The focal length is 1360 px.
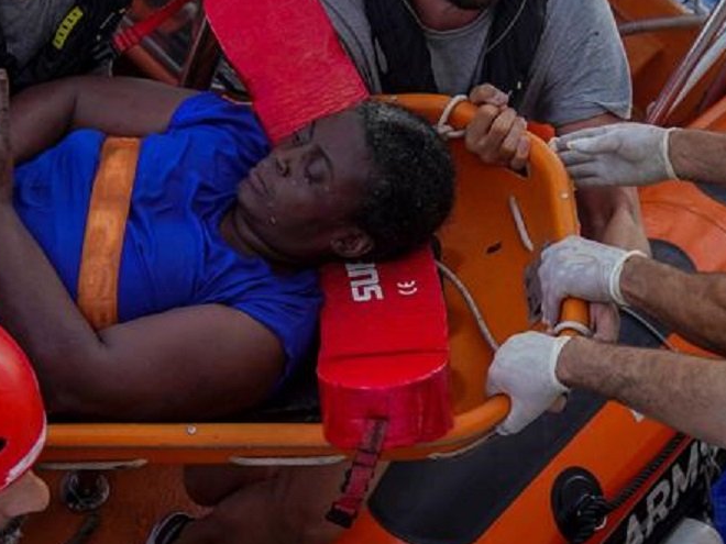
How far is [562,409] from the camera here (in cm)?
314

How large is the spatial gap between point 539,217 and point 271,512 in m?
0.88

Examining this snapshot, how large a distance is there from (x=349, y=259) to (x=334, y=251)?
0.16 feet

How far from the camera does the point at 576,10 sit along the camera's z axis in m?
3.35

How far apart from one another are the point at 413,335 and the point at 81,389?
65 centimetres

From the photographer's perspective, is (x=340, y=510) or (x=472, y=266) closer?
(x=340, y=510)

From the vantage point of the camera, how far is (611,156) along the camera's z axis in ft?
10.5

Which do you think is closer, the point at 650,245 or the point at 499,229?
the point at 499,229

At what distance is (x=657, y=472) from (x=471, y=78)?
3.54 ft

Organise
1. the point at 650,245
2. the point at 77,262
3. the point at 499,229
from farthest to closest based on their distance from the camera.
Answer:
the point at 650,245 → the point at 499,229 → the point at 77,262

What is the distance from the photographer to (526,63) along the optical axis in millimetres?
3280

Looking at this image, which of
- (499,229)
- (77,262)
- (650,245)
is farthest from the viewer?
(650,245)

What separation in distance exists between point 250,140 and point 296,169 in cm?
30

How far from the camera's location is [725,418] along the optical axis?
249 cm

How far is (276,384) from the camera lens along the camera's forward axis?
8.85ft

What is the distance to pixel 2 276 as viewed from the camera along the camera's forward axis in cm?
252

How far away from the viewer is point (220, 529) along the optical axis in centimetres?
288

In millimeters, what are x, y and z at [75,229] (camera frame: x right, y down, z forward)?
(-574, -86, 2676)

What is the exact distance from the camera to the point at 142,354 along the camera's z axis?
249 cm

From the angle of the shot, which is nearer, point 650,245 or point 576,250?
point 576,250

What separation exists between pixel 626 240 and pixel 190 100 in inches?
41.6

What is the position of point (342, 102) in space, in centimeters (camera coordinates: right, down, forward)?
(-4, -36, 291)

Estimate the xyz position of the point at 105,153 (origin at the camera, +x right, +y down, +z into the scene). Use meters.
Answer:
(-0.54, -0.25, 2.81)
